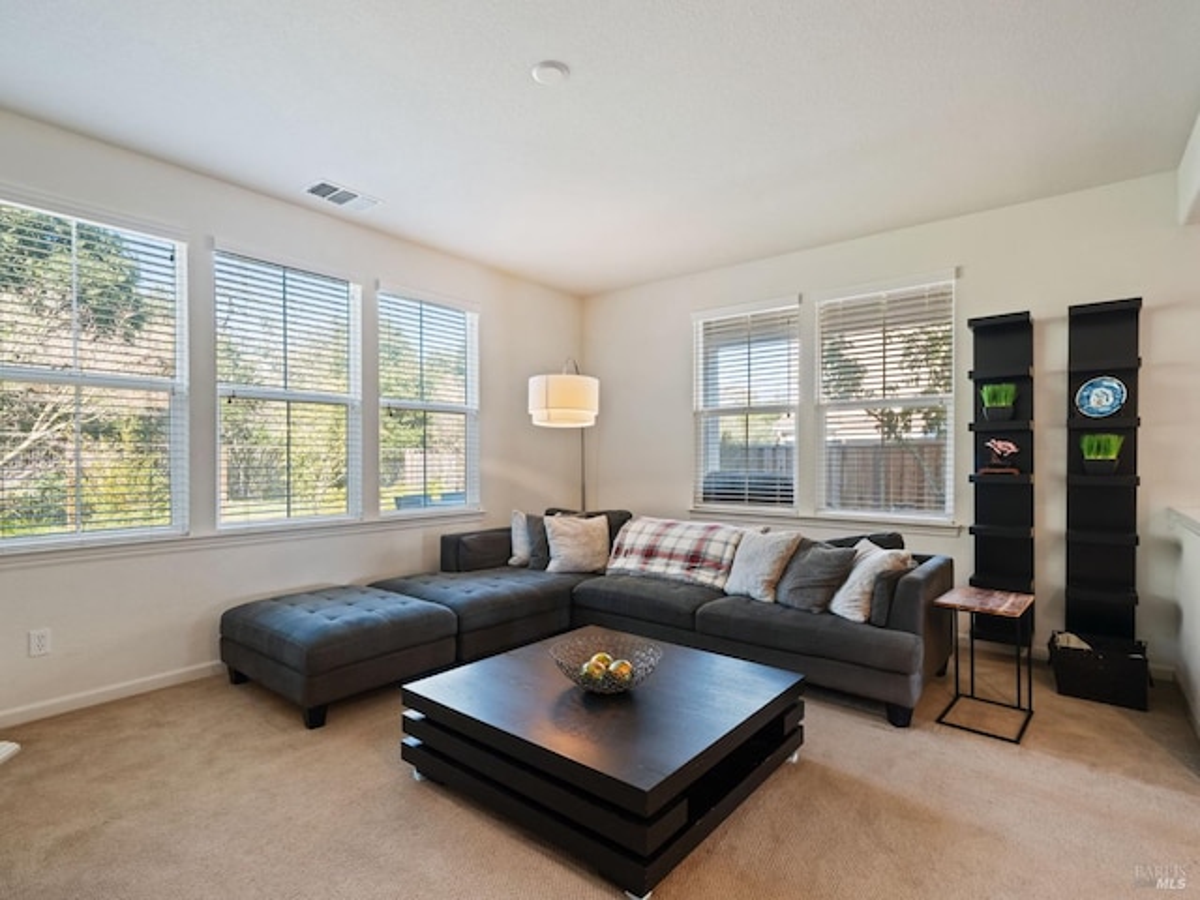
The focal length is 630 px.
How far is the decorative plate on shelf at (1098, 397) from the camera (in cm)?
346.3
